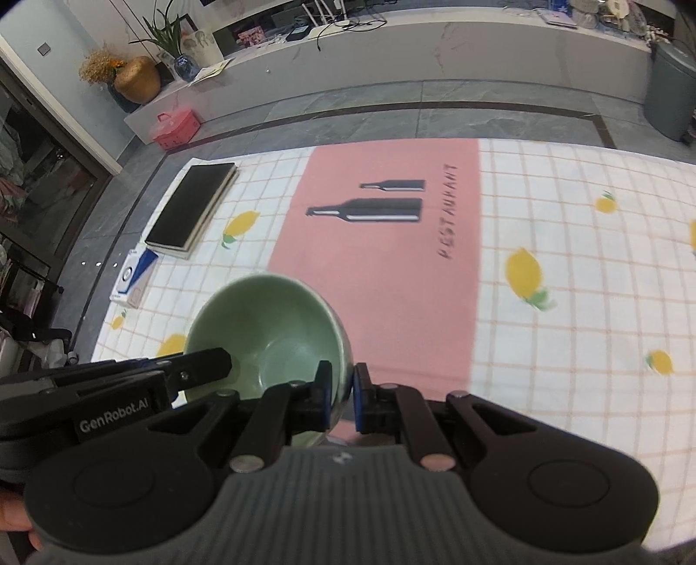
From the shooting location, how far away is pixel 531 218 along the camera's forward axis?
1.215 ft

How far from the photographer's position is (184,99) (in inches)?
61.40

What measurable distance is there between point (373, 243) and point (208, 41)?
1.848 metres

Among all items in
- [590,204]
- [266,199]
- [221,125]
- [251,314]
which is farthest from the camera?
[221,125]

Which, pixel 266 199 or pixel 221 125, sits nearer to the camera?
pixel 266 199

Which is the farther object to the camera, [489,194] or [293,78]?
[293,78]

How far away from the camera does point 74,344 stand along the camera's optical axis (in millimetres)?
1278

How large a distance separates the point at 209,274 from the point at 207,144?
144.1cm

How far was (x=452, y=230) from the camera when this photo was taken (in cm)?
40.1

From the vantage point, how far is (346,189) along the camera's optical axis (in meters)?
0.490

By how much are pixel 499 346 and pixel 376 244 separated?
0.204 metres

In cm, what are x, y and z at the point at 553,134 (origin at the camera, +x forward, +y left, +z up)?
(89.3, -75.9, 57.0)

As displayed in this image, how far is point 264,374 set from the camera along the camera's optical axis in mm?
175

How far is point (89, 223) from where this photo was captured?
182.0cm

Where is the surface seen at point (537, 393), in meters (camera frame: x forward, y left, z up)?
(0.287, -0.204, -0.106)

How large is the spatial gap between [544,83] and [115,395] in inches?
64.61

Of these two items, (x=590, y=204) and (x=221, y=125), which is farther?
(x=221, y=125)

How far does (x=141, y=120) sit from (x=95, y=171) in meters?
0.583

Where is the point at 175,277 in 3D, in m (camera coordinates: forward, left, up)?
(0.537, 0.305, 0.028)

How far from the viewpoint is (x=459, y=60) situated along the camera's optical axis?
3.514 feet

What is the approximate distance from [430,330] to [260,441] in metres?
0.315

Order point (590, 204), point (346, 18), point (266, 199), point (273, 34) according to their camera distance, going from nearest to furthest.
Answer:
point (590, 204), point (266, 199), point (346, 18), point (273, 34)

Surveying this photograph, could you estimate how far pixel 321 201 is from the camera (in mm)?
494
